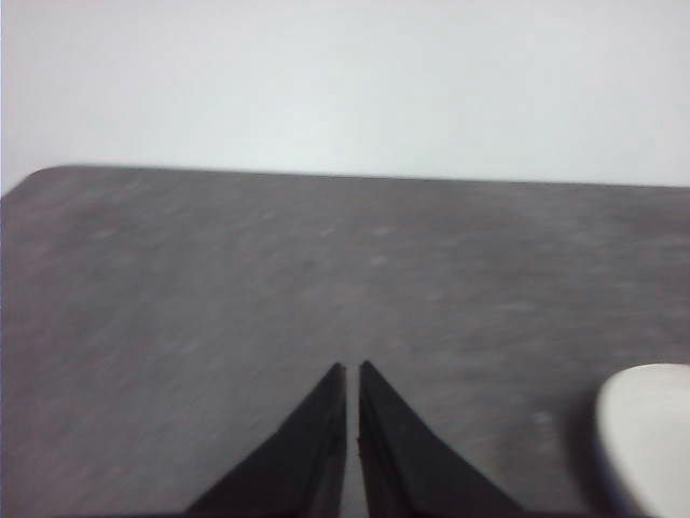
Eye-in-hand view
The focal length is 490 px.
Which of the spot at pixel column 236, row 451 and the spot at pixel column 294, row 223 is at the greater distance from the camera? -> The spot at pixel column 294, row 223
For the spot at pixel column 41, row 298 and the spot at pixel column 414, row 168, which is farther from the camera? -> The spot at pixel column 414, row 168
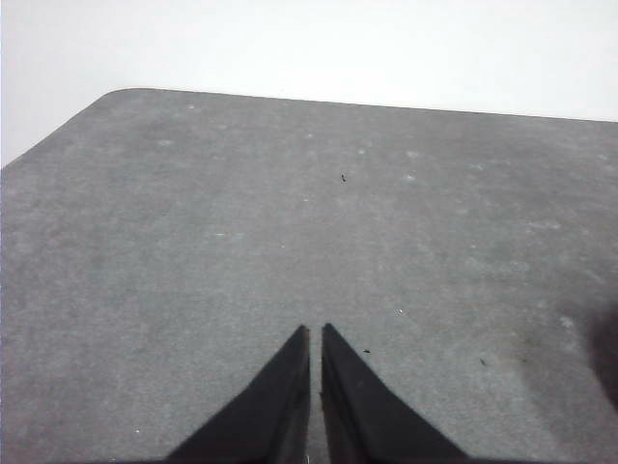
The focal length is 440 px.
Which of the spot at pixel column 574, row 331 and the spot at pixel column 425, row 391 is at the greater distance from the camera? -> The spot at pixel column 574, row 331
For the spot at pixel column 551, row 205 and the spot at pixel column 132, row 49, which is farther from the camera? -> The spot at pixel column 132, row 49
